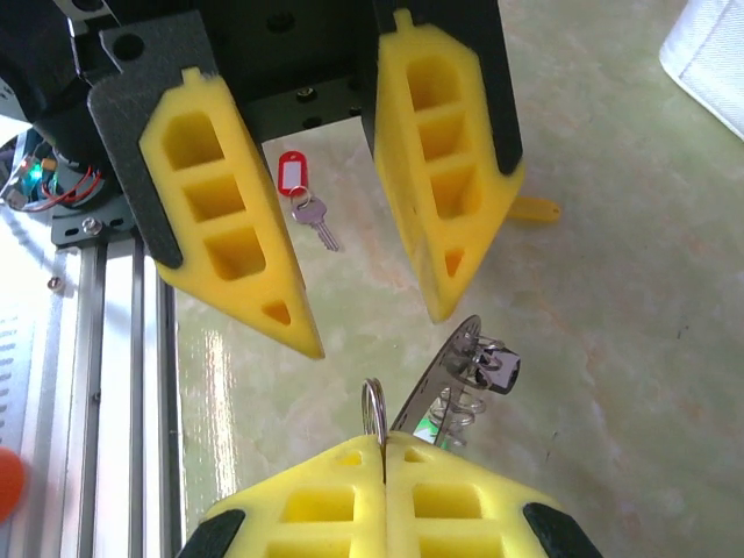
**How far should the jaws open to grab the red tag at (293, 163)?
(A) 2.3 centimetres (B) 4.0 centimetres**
(A) 2.3 centimetres

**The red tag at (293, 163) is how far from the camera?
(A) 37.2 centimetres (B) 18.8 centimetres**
(A) 37.2 centimetres

